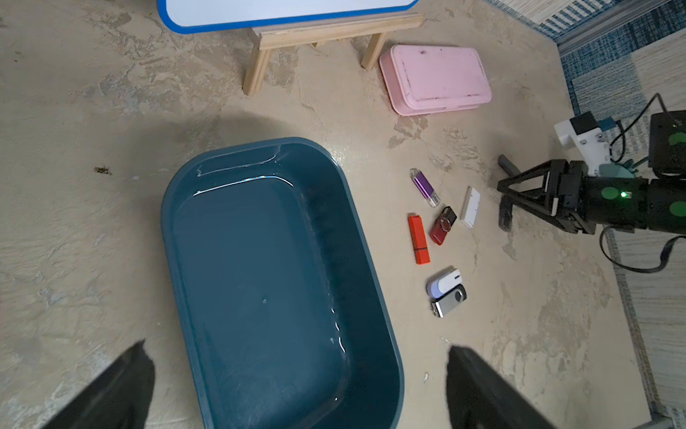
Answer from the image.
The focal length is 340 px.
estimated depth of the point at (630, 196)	0.439 metres
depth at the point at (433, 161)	0.487 metres
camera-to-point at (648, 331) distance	0.693 metres
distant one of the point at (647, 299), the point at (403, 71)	the point at (647, 299)
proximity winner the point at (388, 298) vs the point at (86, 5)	the point at (86, 5)
